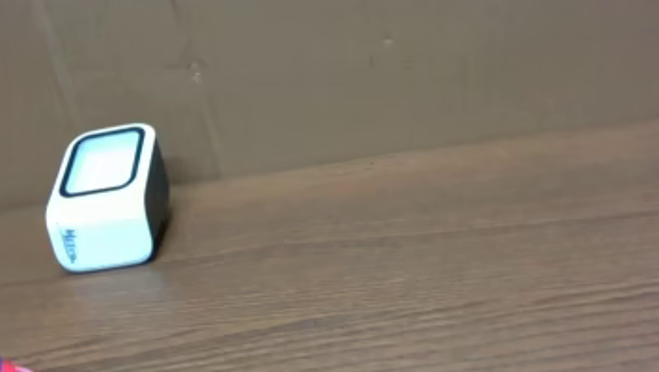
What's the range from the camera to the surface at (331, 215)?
Looks like 53.4 centimetres.

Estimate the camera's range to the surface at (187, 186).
About 64.8 centimetres from the camera.

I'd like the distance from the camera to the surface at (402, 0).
Looks like 56.9 centimetres.

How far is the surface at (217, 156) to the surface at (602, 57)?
Approximately 38.7 centimetres.

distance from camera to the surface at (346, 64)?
Roughly 59.6 centimetres from the viewpoint.

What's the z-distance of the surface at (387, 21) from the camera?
Close to 57.8 centimetres.

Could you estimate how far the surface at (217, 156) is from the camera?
Estimated at 64.4 centimetres.

